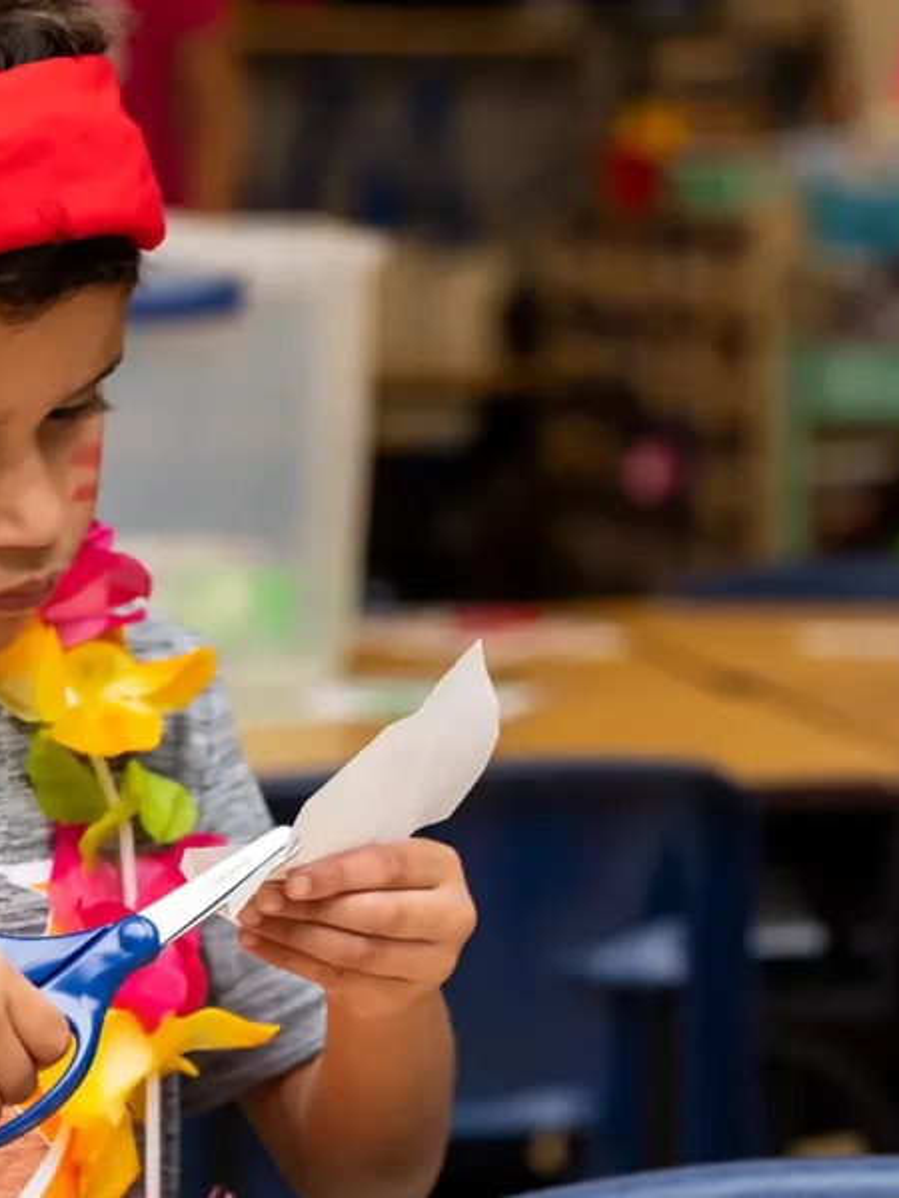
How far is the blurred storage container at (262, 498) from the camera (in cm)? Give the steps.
Edge pixels: (284, 217), (246, 723)
Real size ~ 37.5 cm
Size in pixels = sqrt((284 - 246)**2 + (723 - 217)**2) = 507 px
Focal length ~ 2990 px
Depth = focal length * real size / size in pixels = 2990 * 37.5 / 507 = 221.2 cm
